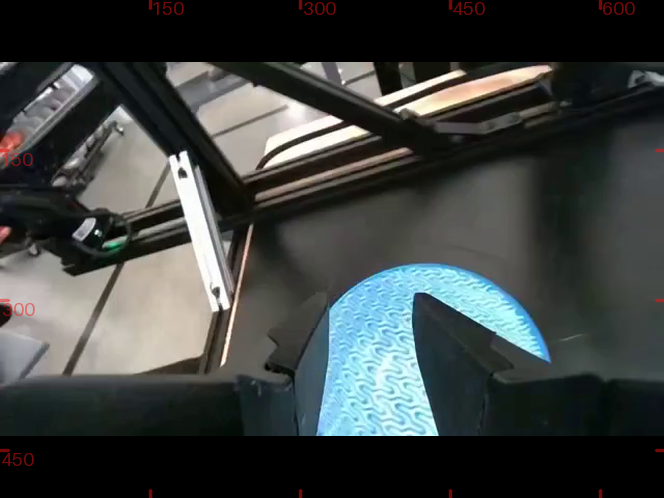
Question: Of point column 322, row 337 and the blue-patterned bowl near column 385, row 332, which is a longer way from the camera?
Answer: The blue-patterned bowl near column 385, row 332, by depth.

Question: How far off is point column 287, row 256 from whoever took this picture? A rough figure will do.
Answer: The depth is 0.36 metres.

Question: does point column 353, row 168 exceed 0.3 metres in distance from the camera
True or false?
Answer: true

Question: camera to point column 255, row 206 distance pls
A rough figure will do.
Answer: Depth: 0.39 metres.

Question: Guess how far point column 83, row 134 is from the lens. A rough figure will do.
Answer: Approximately 0.36 metres.

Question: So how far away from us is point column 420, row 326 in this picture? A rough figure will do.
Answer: Its depth is about 0.09 metres.

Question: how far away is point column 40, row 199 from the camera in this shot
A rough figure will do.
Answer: Roughly 0.35 metres.

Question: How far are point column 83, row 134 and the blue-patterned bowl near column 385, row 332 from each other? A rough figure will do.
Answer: Close to 0.38 metres.

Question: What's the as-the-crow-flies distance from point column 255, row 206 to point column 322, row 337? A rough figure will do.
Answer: They're about 0.33 metres apart.

